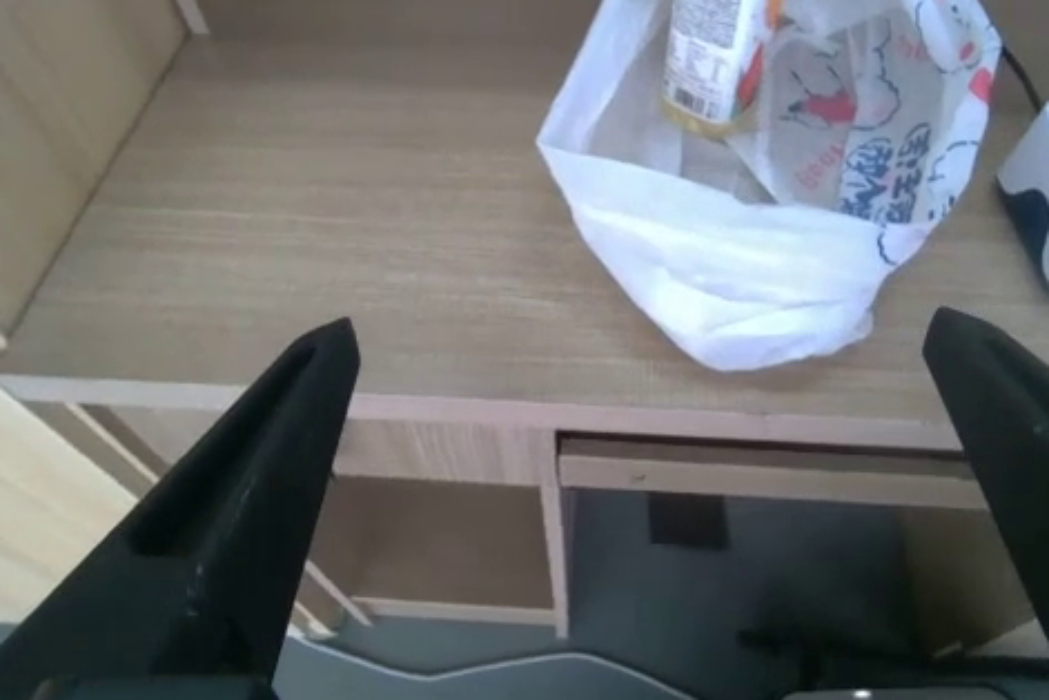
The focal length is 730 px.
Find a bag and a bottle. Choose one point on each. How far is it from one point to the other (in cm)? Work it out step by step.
Bag: pixel (751, 232), depth ≈ 36.5 cm
Bottle: pixel (700, 79), depth ≈ 48.3 cm
Difference in the image plane ≈ 12.5 cm
Depth difference = 48.3 - 36.5 = 11.8 cm
Straight-line distance = √(difference in the image plane² + depth difference²) = √(12.5² + 11.8²) = 17.2 cm
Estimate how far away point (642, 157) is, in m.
0.480
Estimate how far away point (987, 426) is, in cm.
11.0
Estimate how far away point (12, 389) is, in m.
0.422
